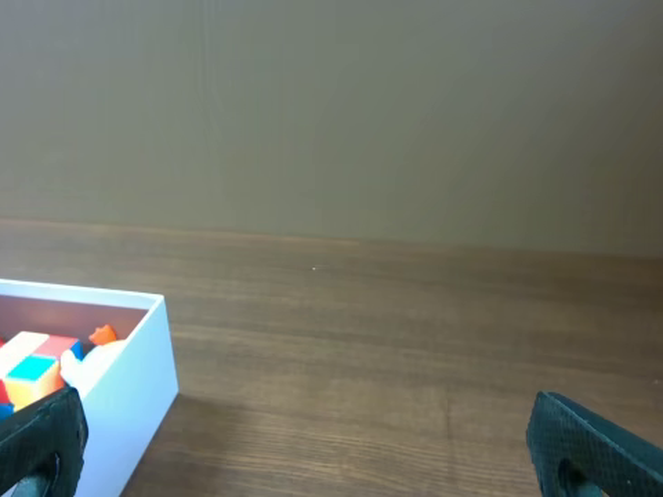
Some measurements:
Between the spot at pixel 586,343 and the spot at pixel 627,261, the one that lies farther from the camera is the spot at pixel 627,261.
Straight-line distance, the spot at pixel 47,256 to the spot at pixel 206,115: 27.2 centimeters.
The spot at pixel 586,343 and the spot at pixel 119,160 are 60.8 centimeters apart.
